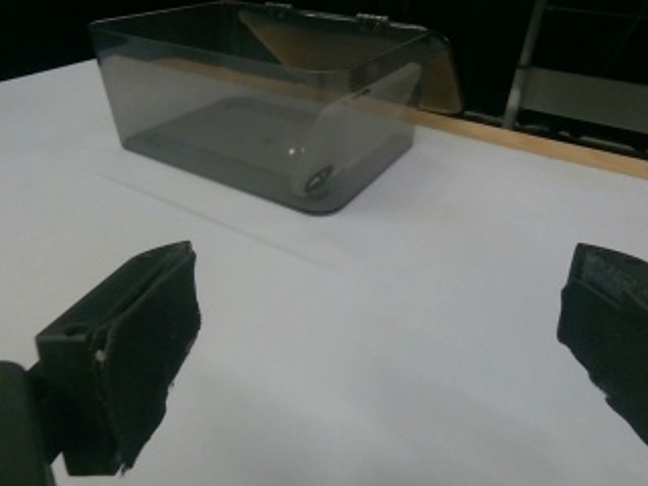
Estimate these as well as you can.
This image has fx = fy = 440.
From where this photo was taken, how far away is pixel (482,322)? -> 228mm
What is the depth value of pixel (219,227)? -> 293mm
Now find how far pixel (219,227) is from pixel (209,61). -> 107mm
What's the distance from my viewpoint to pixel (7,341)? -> 214mm
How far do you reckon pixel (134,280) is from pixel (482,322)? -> 195mm
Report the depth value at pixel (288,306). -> 236mm
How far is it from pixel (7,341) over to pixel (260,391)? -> 128mm
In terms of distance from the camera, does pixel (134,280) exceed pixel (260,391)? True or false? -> False
